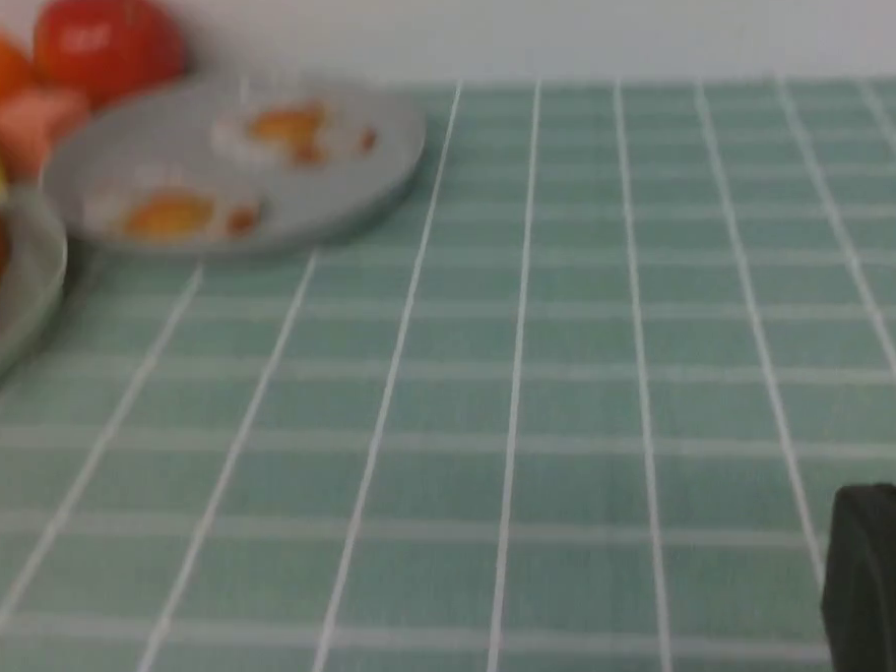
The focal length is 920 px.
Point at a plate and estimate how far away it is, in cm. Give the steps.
Pixel: (294, 150)
Edges: (47, 165), (417, 165)
Span in the image = 417 - 47 = 370 px
Physical span ≈ 18.0 cm
Depth = focal length × physical span / span in the image = 920 × 18.0 / 370 = 44.8 cm
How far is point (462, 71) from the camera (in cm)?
56.3
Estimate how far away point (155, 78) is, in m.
0.51
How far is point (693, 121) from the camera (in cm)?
51.7
